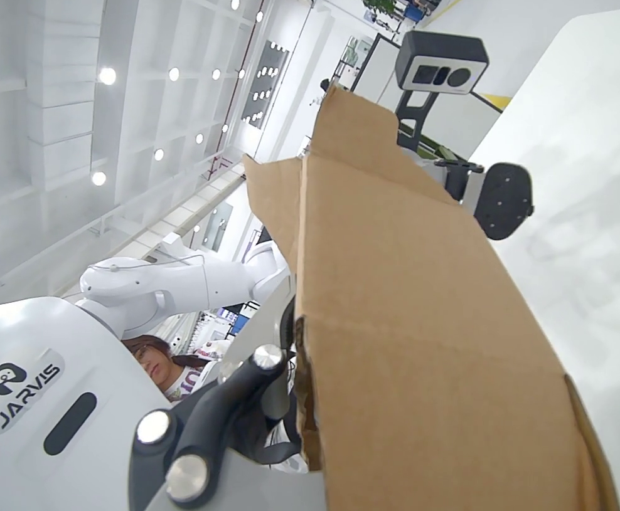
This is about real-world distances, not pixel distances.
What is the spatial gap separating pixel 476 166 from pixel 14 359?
1.591 feet

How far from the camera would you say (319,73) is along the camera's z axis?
5642 mm

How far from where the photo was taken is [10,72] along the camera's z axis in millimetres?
3008

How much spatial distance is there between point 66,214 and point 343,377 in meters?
5.626

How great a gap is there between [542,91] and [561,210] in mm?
227

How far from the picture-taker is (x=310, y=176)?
10.6 centimetres

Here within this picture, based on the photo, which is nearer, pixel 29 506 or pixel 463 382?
pixel 463 382

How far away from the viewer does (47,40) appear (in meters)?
3.116

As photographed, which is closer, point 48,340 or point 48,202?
point 48,340

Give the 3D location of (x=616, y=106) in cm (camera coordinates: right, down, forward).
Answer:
(32.7, -16.1, 29.0)

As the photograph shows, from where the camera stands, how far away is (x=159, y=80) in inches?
182.66

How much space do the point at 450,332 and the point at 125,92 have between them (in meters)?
5.419

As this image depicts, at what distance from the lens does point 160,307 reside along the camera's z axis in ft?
1.702

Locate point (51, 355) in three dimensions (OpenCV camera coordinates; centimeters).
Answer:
(-28.3, 10.8, 31.2)

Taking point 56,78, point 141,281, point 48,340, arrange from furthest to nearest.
1. point 56,78
2. point 141,281
3. point 48,340

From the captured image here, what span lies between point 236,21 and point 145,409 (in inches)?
270.14

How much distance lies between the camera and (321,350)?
0.062 m

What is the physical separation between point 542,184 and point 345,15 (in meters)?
6.386

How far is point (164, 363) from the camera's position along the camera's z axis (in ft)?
3.135

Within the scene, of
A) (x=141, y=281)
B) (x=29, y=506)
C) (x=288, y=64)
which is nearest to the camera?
(x=29, y=506)

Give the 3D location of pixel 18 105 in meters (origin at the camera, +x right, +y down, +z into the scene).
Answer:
(-3.386, -1.757, 3.293)

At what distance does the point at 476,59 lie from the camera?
0.228 meters

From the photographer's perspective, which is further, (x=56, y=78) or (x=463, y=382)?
(x=56, y=78)
